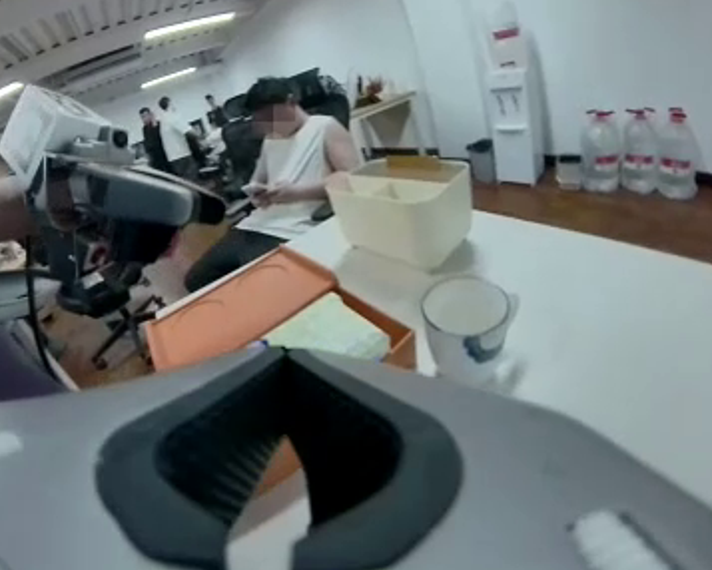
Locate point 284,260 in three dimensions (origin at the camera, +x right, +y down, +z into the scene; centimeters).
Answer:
(-11.1, -3.7, 46.0)

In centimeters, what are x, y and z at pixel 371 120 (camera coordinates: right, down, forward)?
(23.2, -179.6, 303.0)

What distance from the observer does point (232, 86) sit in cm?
409.0

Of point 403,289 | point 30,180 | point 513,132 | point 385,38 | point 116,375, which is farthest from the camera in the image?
point 385,38

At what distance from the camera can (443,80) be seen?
81.41 inches

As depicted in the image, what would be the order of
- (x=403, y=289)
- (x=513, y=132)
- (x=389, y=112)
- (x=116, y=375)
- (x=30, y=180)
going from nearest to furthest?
(x=30, y=180) → (x=403, y=289) → (x=116, y=375) → (x=513, y=132) → (x=389, y=112)

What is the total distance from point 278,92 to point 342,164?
39.7cm

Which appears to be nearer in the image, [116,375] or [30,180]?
[30,180]

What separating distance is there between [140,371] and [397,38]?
3.27 meters

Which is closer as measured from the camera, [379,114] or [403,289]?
[403,289]

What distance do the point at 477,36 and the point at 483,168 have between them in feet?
3.29

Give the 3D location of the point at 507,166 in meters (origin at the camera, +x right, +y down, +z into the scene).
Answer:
(1.119, -0.791, 2.001)

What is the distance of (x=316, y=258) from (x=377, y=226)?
161 millimetres

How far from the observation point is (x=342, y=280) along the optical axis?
510mm

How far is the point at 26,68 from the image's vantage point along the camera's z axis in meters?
1.73

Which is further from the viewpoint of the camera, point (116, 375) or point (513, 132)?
point (513, 132)

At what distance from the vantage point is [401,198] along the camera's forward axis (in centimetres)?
48.2

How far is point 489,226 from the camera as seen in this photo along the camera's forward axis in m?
0.51

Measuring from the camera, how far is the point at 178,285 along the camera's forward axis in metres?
2.04

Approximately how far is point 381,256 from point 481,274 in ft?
0.56

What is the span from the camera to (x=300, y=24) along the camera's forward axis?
106.02 inches

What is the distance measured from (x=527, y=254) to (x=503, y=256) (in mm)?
35

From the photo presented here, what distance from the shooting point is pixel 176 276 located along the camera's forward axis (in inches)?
84.19
